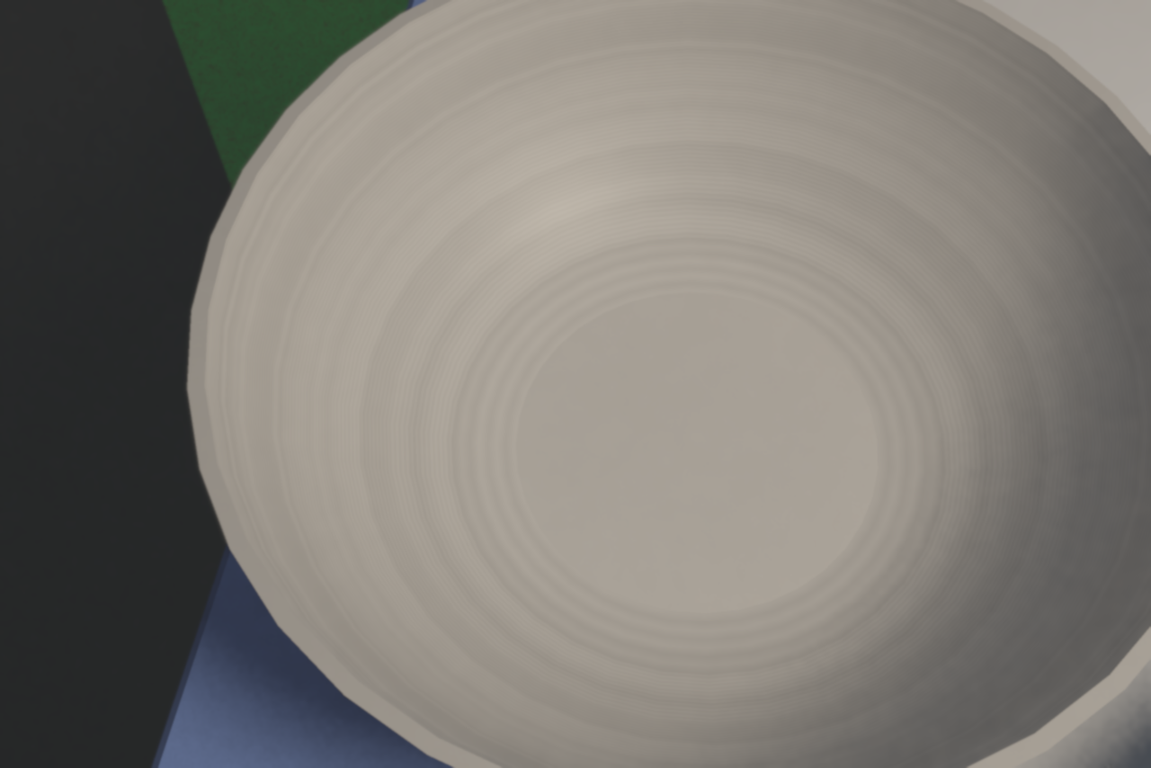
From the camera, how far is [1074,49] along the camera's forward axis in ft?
1.192

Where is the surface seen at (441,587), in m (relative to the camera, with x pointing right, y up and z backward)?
(-0.026, -0.039, -0.280)

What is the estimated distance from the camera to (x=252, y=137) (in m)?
1.513

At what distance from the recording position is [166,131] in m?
0.711

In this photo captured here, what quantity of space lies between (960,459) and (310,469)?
0.131m

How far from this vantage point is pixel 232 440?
25.6cm

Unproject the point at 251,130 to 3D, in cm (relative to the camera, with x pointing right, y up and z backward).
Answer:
(-33.9, 26.5, -151.7)

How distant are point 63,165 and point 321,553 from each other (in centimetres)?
40.8

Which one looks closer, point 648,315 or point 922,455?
point 922,455

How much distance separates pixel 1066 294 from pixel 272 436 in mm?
160

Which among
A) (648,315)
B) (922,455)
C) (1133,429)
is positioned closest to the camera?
(1133,429)

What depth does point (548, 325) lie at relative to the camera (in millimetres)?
320

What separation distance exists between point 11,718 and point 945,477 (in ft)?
1.613

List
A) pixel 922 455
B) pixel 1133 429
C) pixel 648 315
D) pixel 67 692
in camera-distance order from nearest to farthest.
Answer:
pixel 1133 429, pixel 922 455, pixel 648 315, pixel 67 692

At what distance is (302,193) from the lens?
0.289 m

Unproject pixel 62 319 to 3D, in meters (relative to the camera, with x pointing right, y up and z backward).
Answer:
(-0.224, 0.028, -0.633)

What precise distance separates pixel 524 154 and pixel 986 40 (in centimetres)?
10.0

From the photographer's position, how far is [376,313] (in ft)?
0.996

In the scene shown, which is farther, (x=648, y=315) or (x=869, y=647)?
(x=648, y=315)

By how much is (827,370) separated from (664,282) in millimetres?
41

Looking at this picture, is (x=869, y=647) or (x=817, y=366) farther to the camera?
(x=817, y=366)

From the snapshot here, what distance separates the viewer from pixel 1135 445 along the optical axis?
0.269 metres

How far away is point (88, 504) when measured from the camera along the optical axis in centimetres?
68.7
